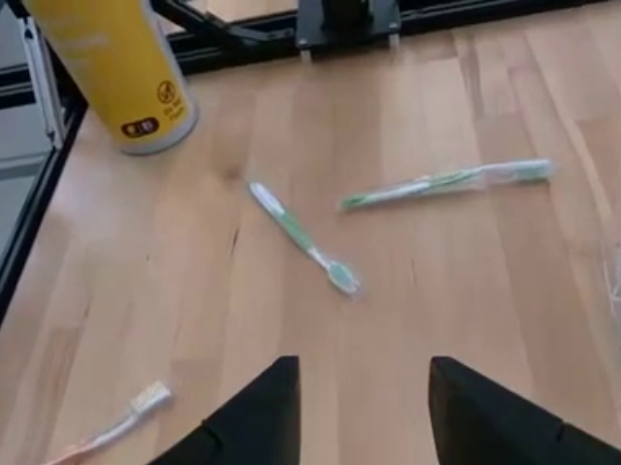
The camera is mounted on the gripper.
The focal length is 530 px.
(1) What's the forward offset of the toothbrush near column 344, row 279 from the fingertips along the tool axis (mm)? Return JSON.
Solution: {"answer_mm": 325}
